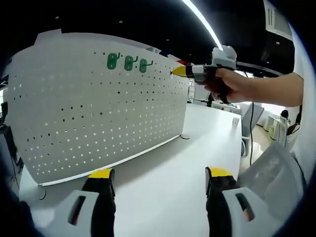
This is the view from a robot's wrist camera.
Give an estimate of the distance between the spot at pixel (196, 92) and the pegboard seen at (88, 113). Round it.
495 cm
Give an estimate of the distance between the spot at pixel (152, 148) and the spot at pixel (72, 138). Round it.
31 cm
Give an estimate of the distance between the spot at pixel (167, 109) and the spot at pixel (120, 146). Round it.
24 cm
Give an estimate of the distance between the spot at pixel (128, 95) and the spot at pixel (199, 38). Round it.
364 cm
Tell me by how much the spot at pixel (120, 146) is farther from the camera than the pegboard seen at (88, 113). Round it.
9 cm
